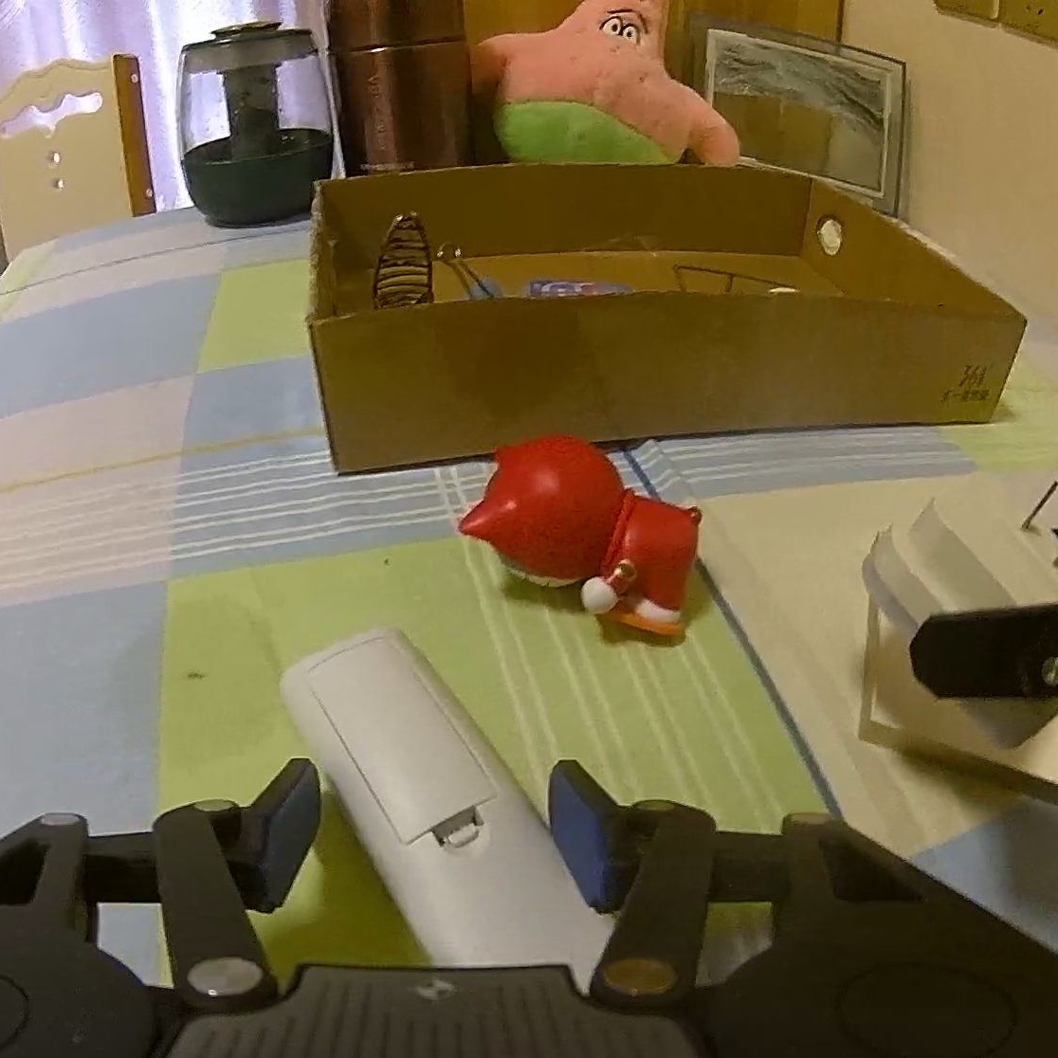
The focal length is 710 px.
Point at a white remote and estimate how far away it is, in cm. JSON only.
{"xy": [465, 858], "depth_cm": 13.6}
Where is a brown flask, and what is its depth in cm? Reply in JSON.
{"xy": [397, 53], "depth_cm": 40.6}
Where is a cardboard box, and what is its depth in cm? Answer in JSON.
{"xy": [882, 331], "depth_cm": 23.4}
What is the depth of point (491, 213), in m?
0.383
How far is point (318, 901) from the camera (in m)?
0.154
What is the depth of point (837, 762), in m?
0.170
